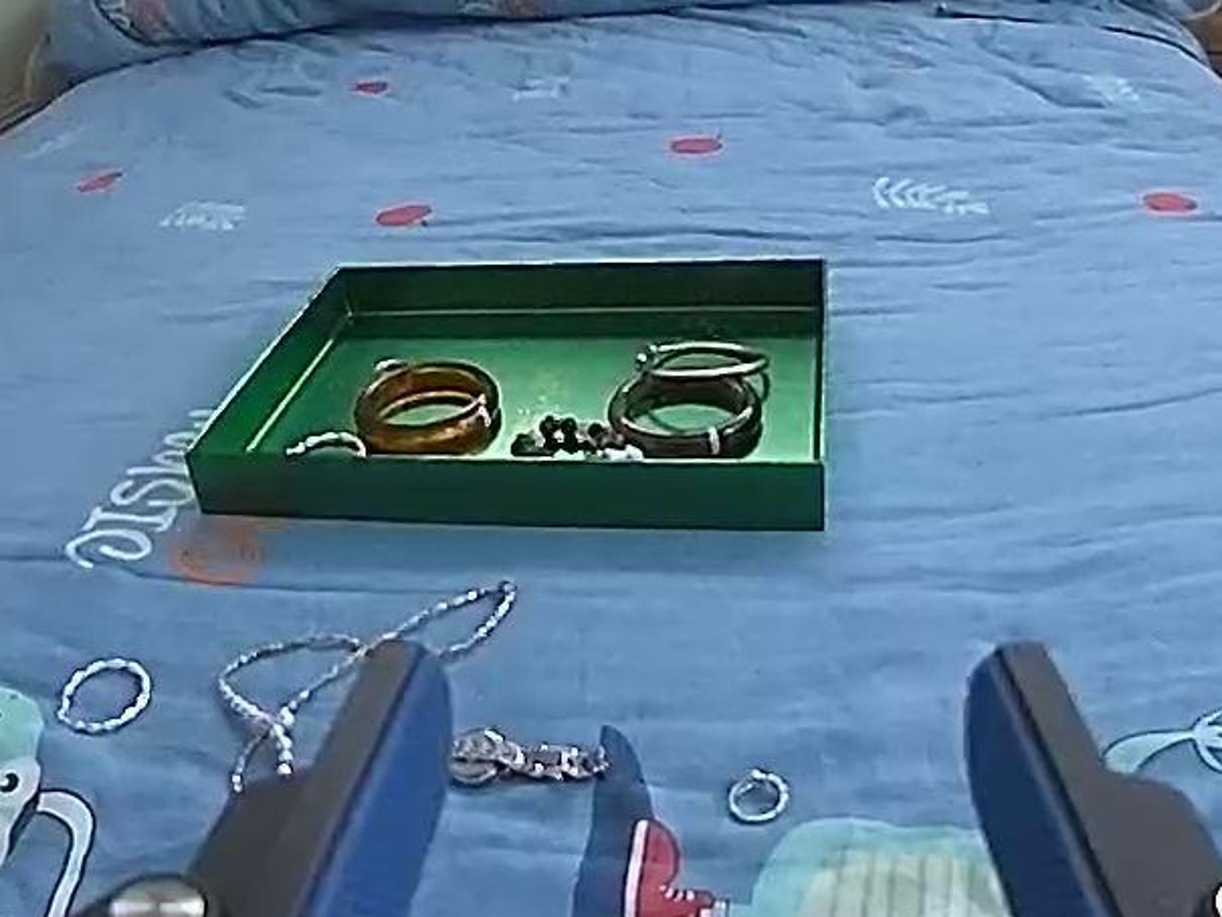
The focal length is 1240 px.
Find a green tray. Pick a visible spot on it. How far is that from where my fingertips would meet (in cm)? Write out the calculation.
Where the fingertips would meet: at (721, 681), depth ≈ 12.9 cm
Green tray: at (552, 334), depth ≈ 71.2 cm
Ahead = object depth - fingertip depth = 71.2 - 12.9 = 58.3 cm
Right of the fingertips ≈ -9.2 cm
Down from the fingertips ≈ -4.0 cm
Distance = sqrt(ahead^2 + right^2 + down^2) = sqrt(58.3^2 + (-9.2)^2 + (-4.0)^2) = 59.2 cm
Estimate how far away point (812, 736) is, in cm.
42.3
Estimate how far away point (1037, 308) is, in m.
0.725
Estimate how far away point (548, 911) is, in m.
0.360
